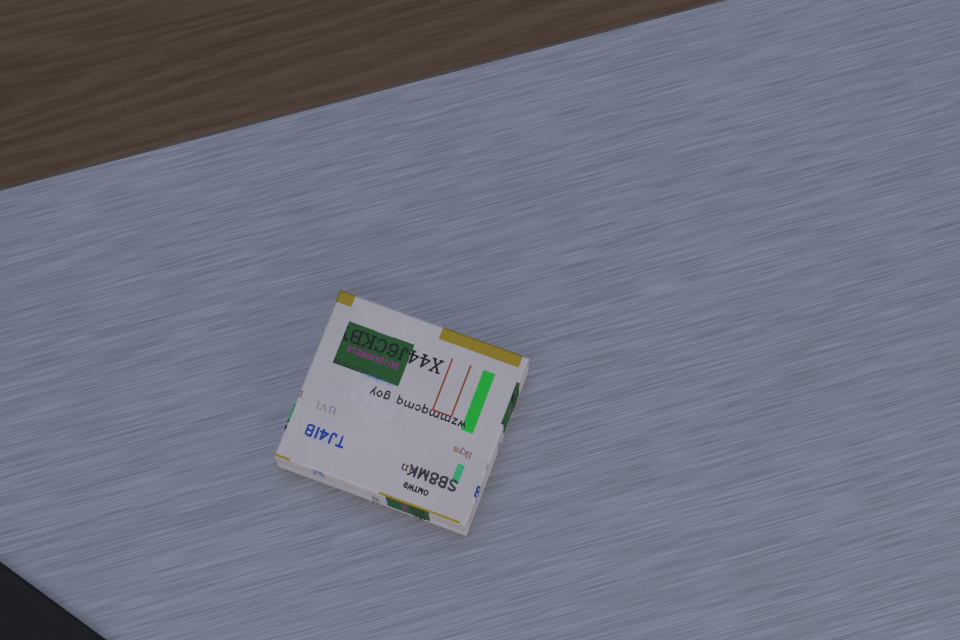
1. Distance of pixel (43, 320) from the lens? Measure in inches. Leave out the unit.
40.6
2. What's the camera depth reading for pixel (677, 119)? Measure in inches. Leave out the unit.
41.5
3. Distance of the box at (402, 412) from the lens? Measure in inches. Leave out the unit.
39.1
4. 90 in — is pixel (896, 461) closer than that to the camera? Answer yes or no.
Yes
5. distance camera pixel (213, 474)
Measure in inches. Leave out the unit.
40.0
